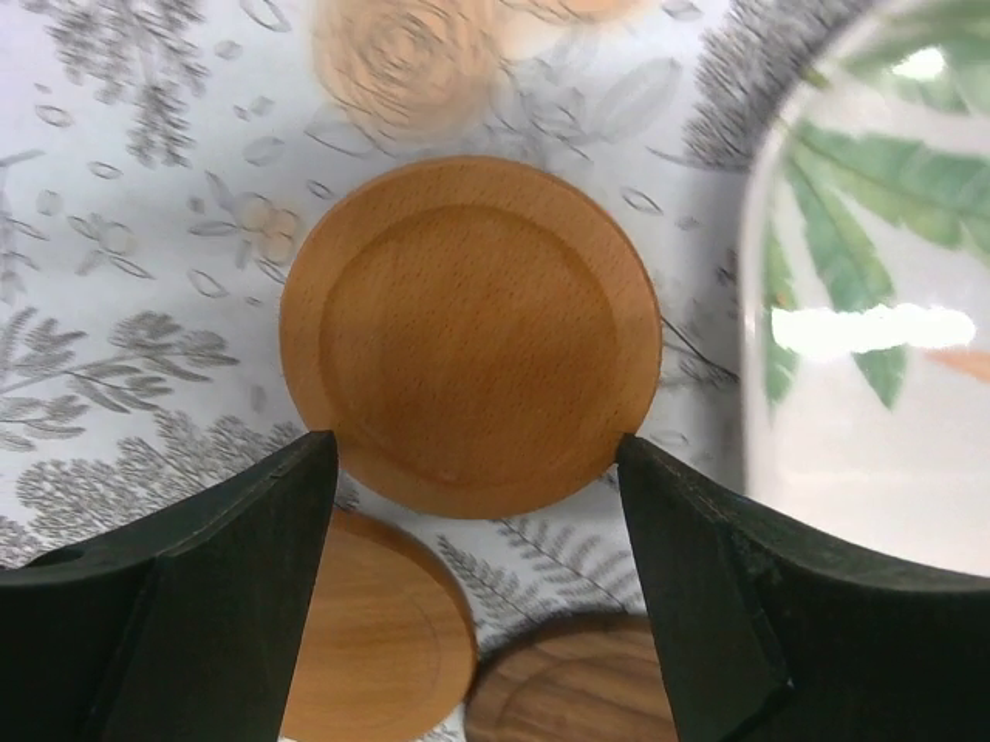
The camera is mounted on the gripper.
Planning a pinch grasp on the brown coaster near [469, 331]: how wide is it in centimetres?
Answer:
8.7
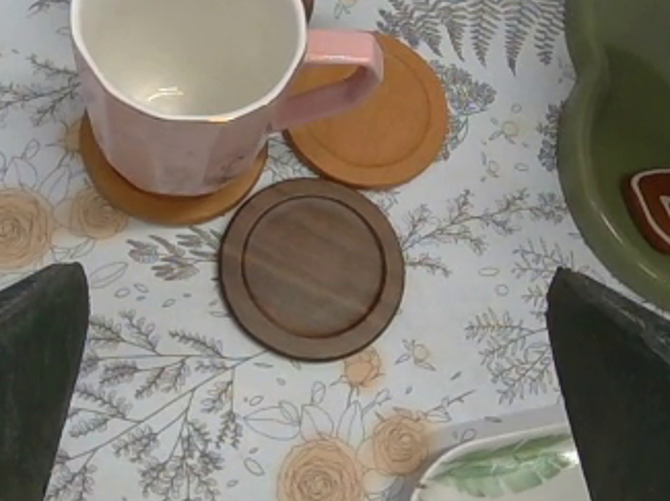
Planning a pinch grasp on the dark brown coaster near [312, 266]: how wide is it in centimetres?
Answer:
8.7
